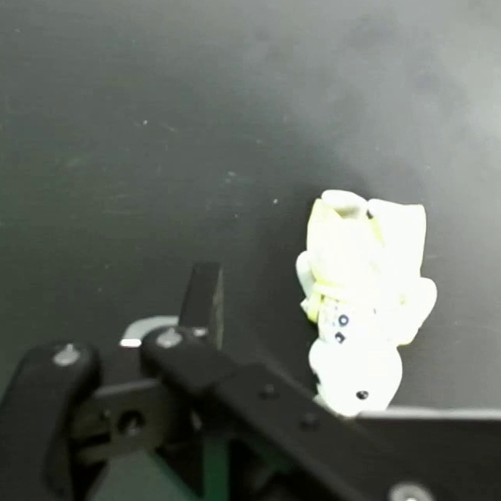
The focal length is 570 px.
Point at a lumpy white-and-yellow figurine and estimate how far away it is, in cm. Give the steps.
Position in the image: (366, 275)
Opposite edges: (301, 308), (436, 289)
Apparent size = √((436 − 301)² + (308 − 289)²) = 136 px
Actual size ≈ 4.8 cm
Depth = focal length × actual size / apparent size = 570 × 4.8 / 136 = 20.1 cm
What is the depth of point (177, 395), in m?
0.11
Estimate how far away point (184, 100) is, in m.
0.20
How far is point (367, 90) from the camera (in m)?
0.20
